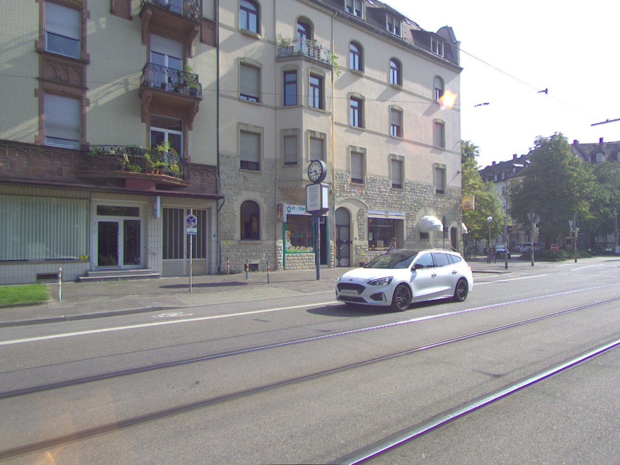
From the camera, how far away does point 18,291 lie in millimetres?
10160

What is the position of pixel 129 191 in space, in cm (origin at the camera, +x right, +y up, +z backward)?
(-774, 170, -1624)

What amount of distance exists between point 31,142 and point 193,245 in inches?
291

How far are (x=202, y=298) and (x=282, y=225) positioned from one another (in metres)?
9.59

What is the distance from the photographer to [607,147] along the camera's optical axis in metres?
74.4

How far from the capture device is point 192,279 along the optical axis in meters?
15.0

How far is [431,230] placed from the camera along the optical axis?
2937 cm

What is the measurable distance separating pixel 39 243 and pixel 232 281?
24.4 ft

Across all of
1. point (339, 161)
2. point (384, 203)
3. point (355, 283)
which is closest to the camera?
point (355, 283)

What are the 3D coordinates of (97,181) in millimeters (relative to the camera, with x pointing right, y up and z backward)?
(-8727, 1993, -15552)

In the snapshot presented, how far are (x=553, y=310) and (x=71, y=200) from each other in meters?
16.4

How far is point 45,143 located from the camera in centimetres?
1452

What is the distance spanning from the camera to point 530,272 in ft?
67.2

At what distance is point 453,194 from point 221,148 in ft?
65.7

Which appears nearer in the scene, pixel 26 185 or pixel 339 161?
pixel 26 185

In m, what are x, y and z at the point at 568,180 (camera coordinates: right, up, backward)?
(27.33, 5.25, -40.84)

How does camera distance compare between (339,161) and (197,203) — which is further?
(339,161)

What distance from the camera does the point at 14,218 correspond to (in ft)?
45.7

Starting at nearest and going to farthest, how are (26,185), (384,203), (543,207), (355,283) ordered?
(355,283) < (26,185) < (384,203) < (543,207)

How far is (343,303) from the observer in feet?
32.7

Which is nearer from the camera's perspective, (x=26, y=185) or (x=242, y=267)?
(x=26, y=185)

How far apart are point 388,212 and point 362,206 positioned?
2571mm

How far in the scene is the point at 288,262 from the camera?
20997mm
